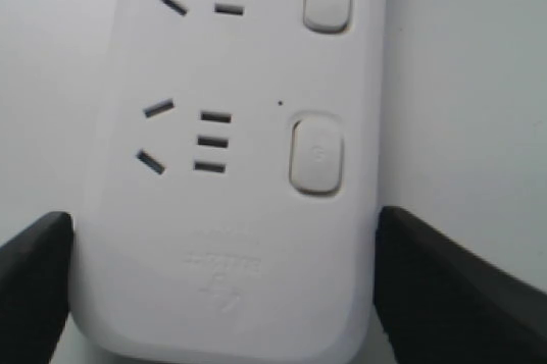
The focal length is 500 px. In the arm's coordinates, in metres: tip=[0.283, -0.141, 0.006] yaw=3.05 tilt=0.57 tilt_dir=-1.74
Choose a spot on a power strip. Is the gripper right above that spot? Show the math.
Power strip: at (220, 247)
Spot straight below the gripper: (225, 266)
Error right in the image ≈ -0.001 m
Error up in the image ≈ 0.005 m
Image right, in the arm's axes = (cos(yaw), sin(yaw)) = (cos(3.05), sin(3.05)) = (-0.996, 0.091)
Image up, in the arm's axes = (-sin(yaw), cos(yaw)) = (-0.091, -0.996)
Move = error right × image right + error up × image up = -0.001 × (-0.996, 0.091) + 0.005 × (-0.091, -0.996) = (0.001, -0.005) m
Goal = tip + move = (0.283, -0.141) + (0.001, -0.005) = (0.284, -0.146) m
Distance to move = √(0.001² + (-0.005)²) = 0.005 m
Lined up (within 0.02 m)? 0.005 < 0.02, so yes
